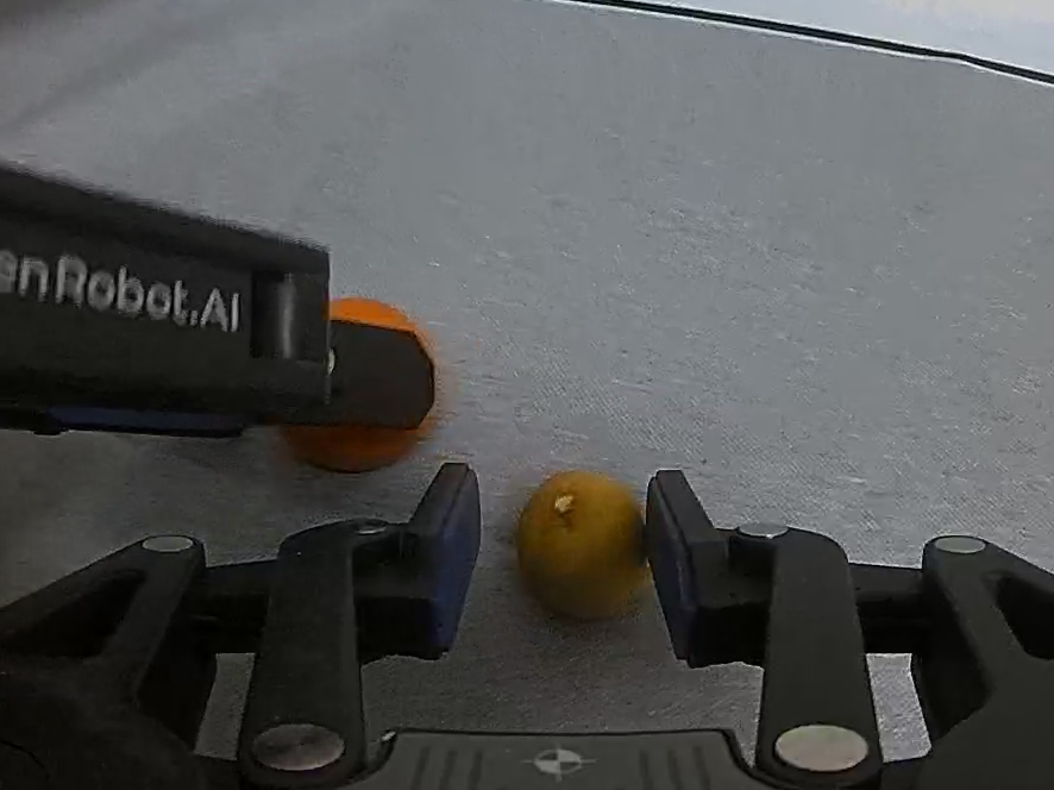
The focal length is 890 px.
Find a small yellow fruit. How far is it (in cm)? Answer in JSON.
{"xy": [579, 526], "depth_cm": 16.2}
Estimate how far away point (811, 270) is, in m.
0.231
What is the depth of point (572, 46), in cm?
29.8
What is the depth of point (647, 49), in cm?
29.8
